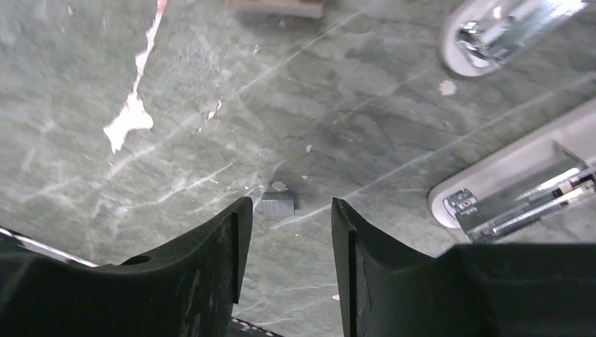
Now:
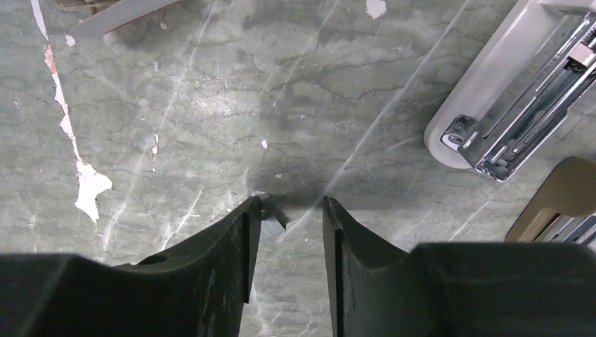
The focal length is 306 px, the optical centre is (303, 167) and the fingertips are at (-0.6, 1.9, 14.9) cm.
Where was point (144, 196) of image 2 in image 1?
[176, 148]
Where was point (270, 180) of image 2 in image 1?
[296, 177]
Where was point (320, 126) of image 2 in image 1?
[360, 153]
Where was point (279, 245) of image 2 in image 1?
[272, 231]
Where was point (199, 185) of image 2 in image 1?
[233, 158]
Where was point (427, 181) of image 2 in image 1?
[413, 224]
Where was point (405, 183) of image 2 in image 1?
[397, 220]
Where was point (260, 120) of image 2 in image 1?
[316, 129]
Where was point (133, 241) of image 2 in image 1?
[140, 181]
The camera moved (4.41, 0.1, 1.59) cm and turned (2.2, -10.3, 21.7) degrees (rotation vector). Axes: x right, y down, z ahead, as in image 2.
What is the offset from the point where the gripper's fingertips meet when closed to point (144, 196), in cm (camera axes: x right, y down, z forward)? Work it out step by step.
Same point in image 1: (176, 148)
Lens distortion: small
Without the rotation = (176, 148) rotated by (-2.2, 10.3, -21.7) degrees = (239, 196)
Parallax in x = 239 − 144 = 95 px
Pixels from centre = 239 − 303 = -64 px
Depth = (focal length × move right − pixels from centre × move ahead) / parallax = (306 × 4.41 − (-64) × 1.59) / 95 = (1349.46 − (-101.76)) / 95 = 1451.22 / 95 = 15.3 cm
Right of the camera = (x − centre x) × depth / focal length = (144 − 303) × 15.3 / 306 = -8.0 cm
Down from the camera = (y − centre y) × depth / focal length = (196 − 167) × 15.3 / 306 = 1.5 cm
From the fingertips = (right, down, depth) − fingertips = (-8.0, 1.5, 15.3) − (-0.6, 1.9, 14.9) = (-7.4, -0.4, 0.4) cm
Is that point where the fingertips would close? no
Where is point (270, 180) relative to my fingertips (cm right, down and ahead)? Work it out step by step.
Same point in image 1: (296, 177)
Lens distortion: small
Without the rotation = (296, 177) rotated by (-2.2, 10.3, -21.7) degrees = (357, 180)
Parallax in x = 357 − 270 = 87 px
Pixels from centre = 357 − 303 = 54 px
Depth = (focal length × move right − pixels from centre × move ahead) / parallax = (306 × 4.41 − 54 × 1.59) / 87 = (1349.46 − 85.86) / 87 = 1263.6 / 87 = 14.5 cm
Right of the camera = (x − centre x) × depth / focal length = (270 − 303) × 14.5 / 306 = -1.6 cm
Down from the camera = (y − centre y) × depth / focal length = (180 − 167) × 14.5 / 306 = 0.6 cm
From the fingertips = (right, down, depth) − fingertips = (-1.6, 0.6, 14.5) − (-0.6, 1.9, 14.9) = (-1.0, -1.3, -0.4) cm
Is that point where the fingertips would close? maybe
